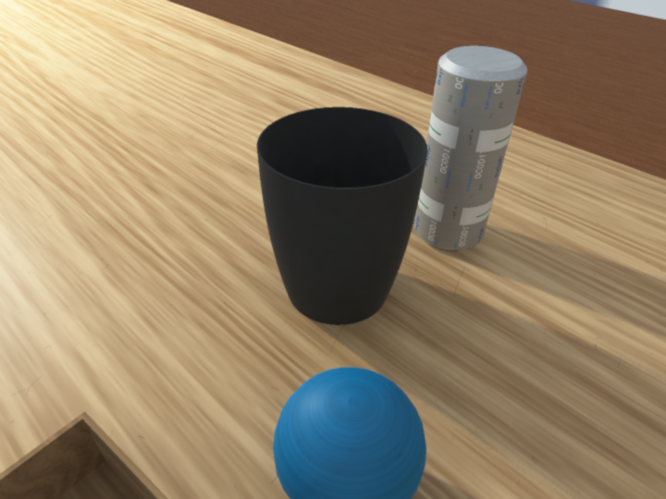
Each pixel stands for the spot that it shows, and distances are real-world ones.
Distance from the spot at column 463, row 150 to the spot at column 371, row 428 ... 19.3 cm
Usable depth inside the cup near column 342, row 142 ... 10.6 cm
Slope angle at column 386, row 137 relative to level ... 89°
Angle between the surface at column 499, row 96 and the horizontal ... 90°
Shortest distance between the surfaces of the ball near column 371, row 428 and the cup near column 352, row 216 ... 5.8 cm
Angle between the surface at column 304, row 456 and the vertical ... 40°
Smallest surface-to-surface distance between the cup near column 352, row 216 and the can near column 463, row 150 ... 3.4 cm
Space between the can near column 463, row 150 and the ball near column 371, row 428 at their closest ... 15.2 cm
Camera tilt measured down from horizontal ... 40°
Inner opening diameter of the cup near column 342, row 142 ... 8.9 cm
